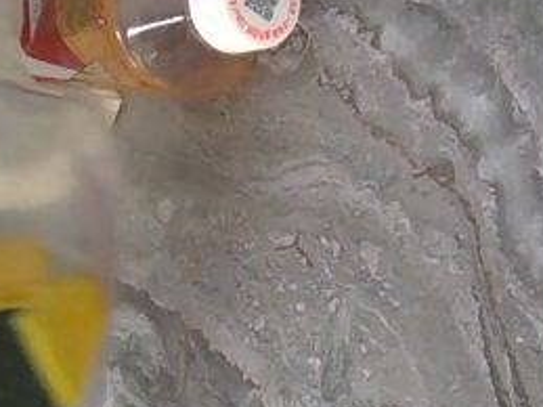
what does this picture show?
a close-up of a grey veined surface with part of a bottle at the top and something blurry with yellow on it at the left.
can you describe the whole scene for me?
a grey, marble-patterned surface with darker brownish veins fills most of the view. a clear bottle with an orange tint and a white cap lies at the top left, partly cut off by the edge. along the left side there's a blurry, pale translucent thing with yellow and dark parts lower down, which may be part of the gripper.
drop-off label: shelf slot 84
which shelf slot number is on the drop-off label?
slot 84
Could you figure out which of the spot at (63, 267) and the red label at (51, 13) is farther away?
the red label at (51, 13)
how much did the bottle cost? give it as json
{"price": null, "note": "can't tell from the photo"}
